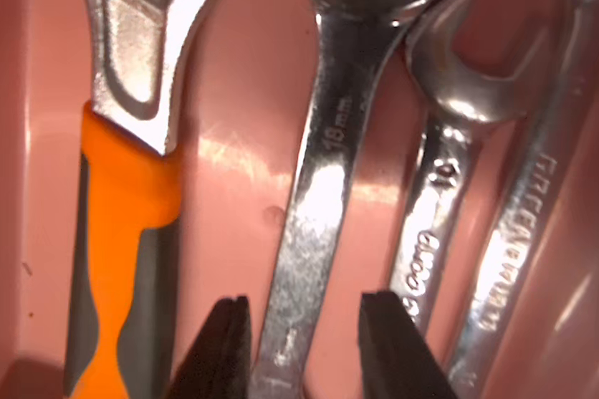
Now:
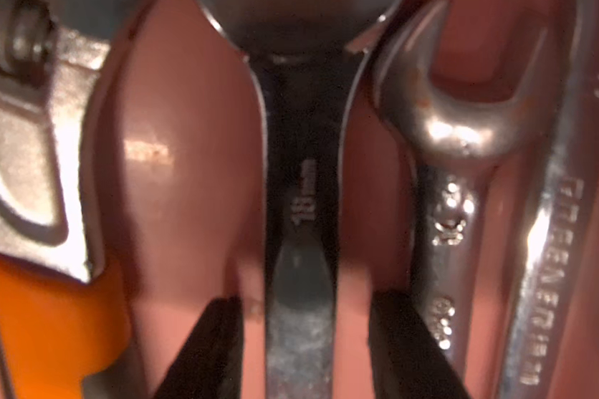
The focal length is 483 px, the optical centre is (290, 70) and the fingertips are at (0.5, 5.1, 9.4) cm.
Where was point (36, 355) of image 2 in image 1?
[112, 201]
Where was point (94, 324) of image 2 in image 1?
[161, 187]
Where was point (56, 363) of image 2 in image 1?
[126, 211]
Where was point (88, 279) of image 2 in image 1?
[163, 153]
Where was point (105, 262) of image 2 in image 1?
[178, 143]
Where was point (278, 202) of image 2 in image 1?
[317, 126]
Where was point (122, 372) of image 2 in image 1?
[172, 235]
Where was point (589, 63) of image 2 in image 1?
[575, 66]
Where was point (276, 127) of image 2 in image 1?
[328, 66]
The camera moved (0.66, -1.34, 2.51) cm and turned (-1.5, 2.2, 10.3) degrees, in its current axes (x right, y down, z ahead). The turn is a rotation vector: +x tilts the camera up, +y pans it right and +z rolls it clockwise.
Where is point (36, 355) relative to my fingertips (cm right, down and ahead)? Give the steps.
Same point in image 1: (112, 201)
Lens distortion: small
With the camera's turn undone = (112, 201) rotated by (1.5, -2.2, -10.3) degrees = (118, 221)
Parallax in y = 221 - 355 = -134 px
Pixels from centre = 221 - 70 = 151 px
Depth = (focal length · move down - pixels from centre · move ahead) / parallax = (483 · (-1.34) - 151 · 2.51) / (-134) = (-647.22 - 379.01) / (-134) = -1026.23 / (-134) = 7.7 cm
Right of the camera ≈ -4.1 cm
Down from the camera ≈ 4.3 cm
Offset = (right, down, depth) - fingertips = (-4.1, 4.3, 7.7) - (0.5, 5.1, 9.4) = (-4.6, -0.8, -1.7) cm
If I closed now, would that point be between the fingertips? maybe
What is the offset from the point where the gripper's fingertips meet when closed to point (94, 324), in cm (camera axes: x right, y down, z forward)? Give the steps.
Same point in image 1: (161, 187)
Lens distortion: small
With the camera's turn undone = (161, 187) rotated by (1.5, -2.2, -10.3) degrees = (164, 198)
Parallax in y = 198 - 324 = -126 px
Pixels from centre = 198 - 70 = 128 px
Depth = (focal length · move down - pixels from centre · move ahead) / parallax = (483 · (-1.34) - 128 · 2.51) / (-126) = (-647.22 - 321.28) / (-126) = -968.5 / (-126) = 7.7 cm
Right of the camera ≈ -3.1 cm
Down from the camera ≈ 3.8 cm
Offset = (right, down, depth) - fingertips = (-3.1, 3.8, 7.7) - (0.5, 5.1, 9.4) = (-3.6, -1.3, -1.7) cm
If I closed now, would that point be between the fingertips? no
